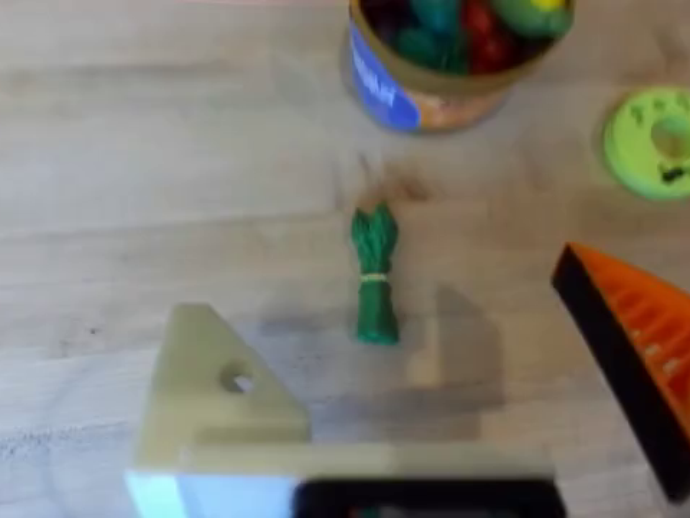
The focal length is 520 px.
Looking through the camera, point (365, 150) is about 17 inches away.
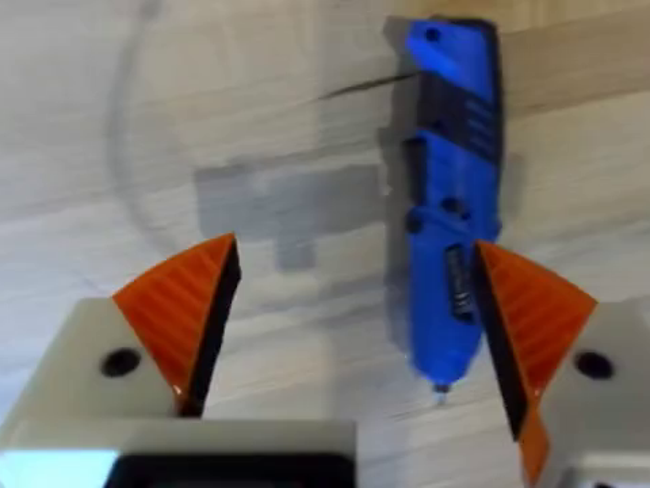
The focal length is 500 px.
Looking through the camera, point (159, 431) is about 5 inches away.
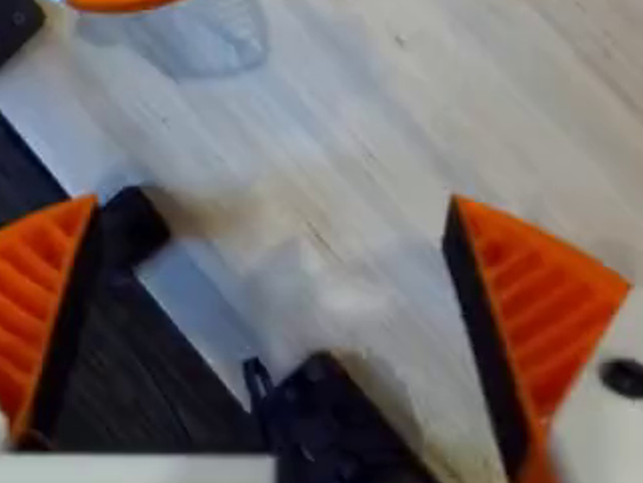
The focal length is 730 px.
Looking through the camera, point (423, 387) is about 19 inches away.
